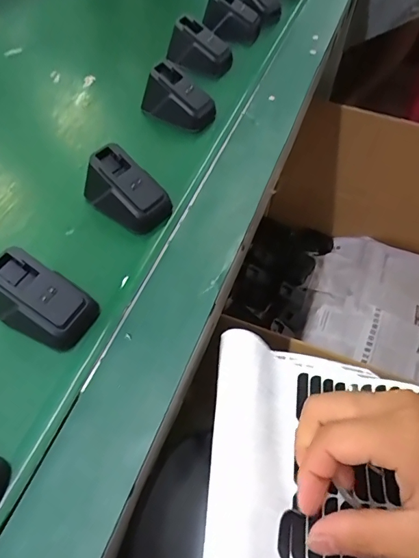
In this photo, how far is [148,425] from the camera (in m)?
0.24

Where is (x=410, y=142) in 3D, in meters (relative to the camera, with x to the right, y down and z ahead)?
(0.335, -0.228, 0.701)

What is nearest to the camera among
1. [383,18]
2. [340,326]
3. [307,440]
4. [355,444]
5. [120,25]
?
[355,444]

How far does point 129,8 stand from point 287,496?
3.891ft

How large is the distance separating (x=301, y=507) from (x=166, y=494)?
76mm

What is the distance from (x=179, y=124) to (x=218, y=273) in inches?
7.15

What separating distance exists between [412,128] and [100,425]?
674 millimetres

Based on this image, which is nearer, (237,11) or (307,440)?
(307,440)

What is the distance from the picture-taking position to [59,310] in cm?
26.6

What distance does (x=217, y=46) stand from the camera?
45.8cm

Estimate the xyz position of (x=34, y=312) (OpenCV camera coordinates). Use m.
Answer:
(-0.109, 0.021, 0.263)

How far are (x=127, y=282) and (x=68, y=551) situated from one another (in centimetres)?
16.7

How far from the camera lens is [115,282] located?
0.31 meters

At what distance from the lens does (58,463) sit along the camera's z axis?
23.5 cm

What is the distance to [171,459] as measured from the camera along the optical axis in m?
0.26

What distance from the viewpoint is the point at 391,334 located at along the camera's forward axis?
2.493 ft

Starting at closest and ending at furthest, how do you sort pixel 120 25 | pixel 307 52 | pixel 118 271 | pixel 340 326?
pixel 118 271
pixel 307 52
pixel 340 326
pixel 120 25

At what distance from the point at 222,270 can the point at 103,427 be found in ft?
0.44

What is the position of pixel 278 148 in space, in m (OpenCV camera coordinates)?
(0.067, -0.128, 0.412)

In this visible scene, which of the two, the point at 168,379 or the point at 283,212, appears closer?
the point at 168,379

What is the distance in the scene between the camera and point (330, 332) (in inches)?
30.01

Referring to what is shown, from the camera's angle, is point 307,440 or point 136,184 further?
point 136,184

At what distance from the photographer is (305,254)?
0.89 m
